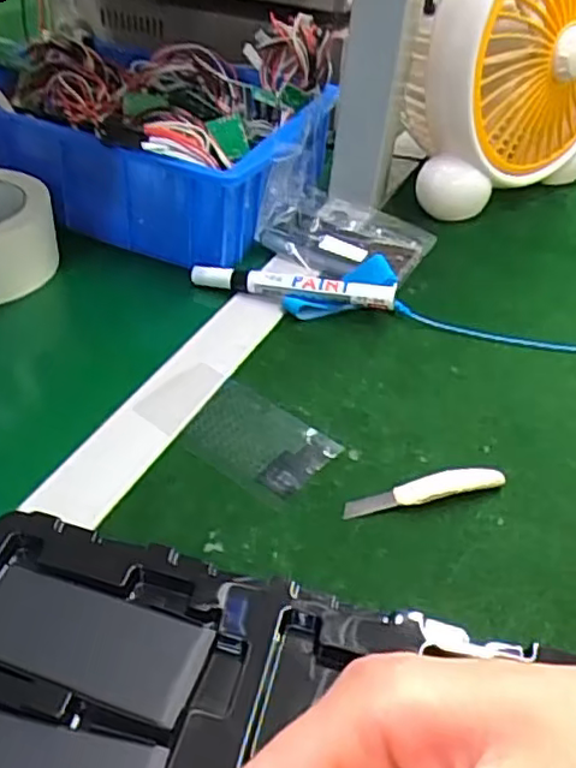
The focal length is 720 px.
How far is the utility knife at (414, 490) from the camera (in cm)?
37.1
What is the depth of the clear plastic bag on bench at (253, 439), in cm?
40.8
